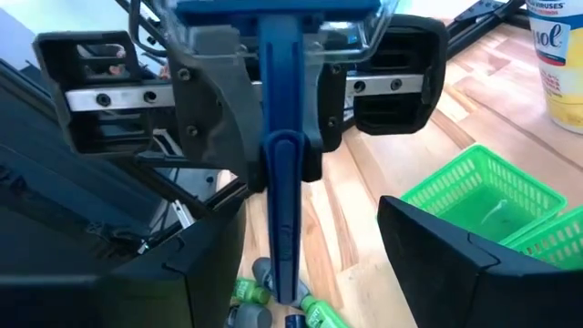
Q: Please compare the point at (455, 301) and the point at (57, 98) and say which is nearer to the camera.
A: The point at (455, 301).
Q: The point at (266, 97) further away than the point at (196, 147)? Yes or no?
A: No.
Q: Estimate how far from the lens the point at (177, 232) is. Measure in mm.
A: Approx. 812 mm.
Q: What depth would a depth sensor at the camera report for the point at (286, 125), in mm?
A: Approx. 77 mm.
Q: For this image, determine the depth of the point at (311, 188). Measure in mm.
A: Approx. 577 mm.
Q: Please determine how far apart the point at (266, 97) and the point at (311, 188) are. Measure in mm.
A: Approx. 509 mm.
